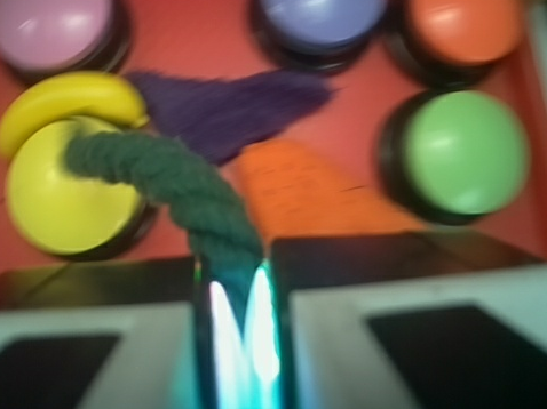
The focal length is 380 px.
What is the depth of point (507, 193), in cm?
20.9
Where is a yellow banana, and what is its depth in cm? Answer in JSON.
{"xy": [106, 96], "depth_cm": 20.9}
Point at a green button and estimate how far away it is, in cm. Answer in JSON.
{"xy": [467, 155], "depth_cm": 20.8}
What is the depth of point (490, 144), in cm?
21.0
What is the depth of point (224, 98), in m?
0.224
